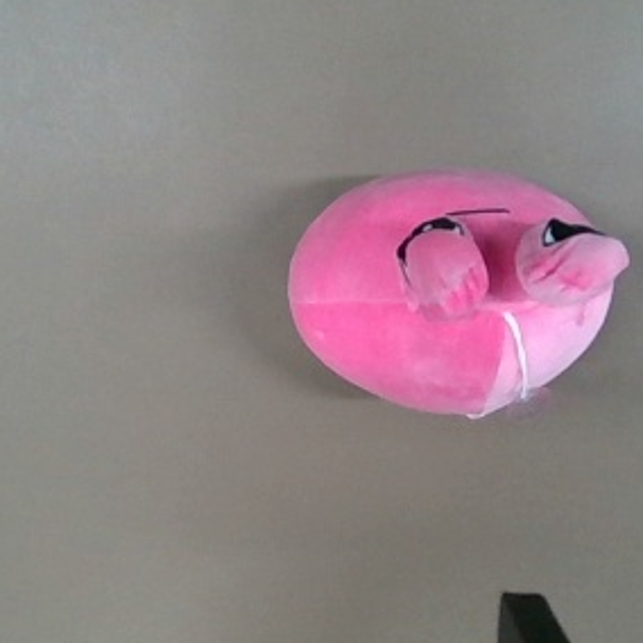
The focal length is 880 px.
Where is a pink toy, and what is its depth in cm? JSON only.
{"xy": [447, 290], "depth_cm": 43.3}
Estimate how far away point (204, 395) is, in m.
0.615
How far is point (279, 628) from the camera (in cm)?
65.1
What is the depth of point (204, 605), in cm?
64.5
